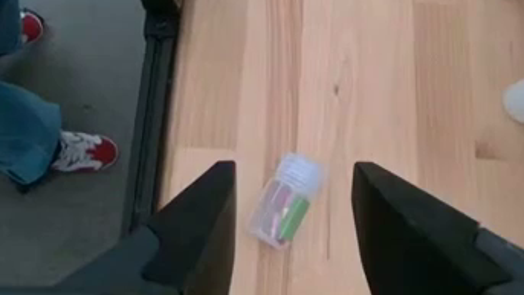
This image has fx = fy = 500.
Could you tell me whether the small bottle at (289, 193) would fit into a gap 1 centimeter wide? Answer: No
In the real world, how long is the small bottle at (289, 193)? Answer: Looks like 6.3 centimeters.
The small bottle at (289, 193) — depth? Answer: 34.1 centimeters, roughly.
